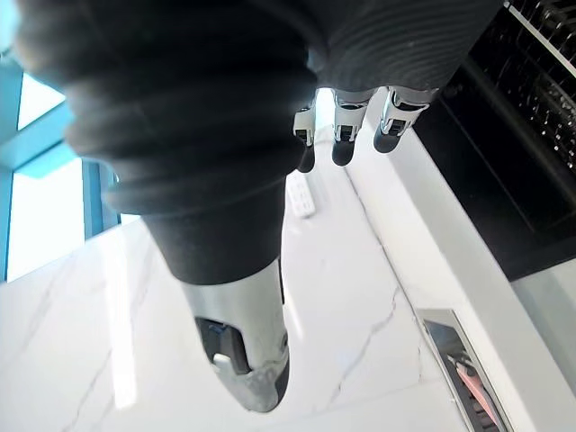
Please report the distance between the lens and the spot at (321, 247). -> ~79.1cm
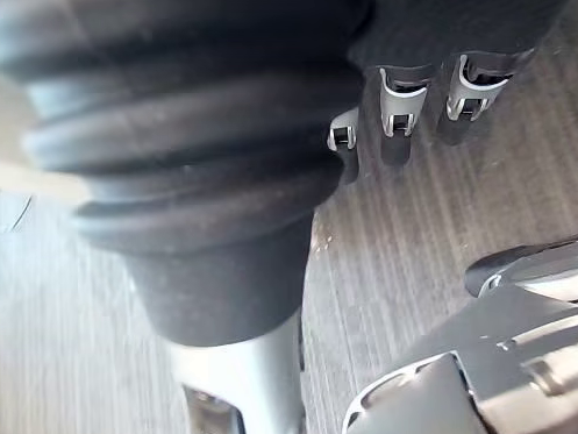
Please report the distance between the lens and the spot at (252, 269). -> ~6.4cm
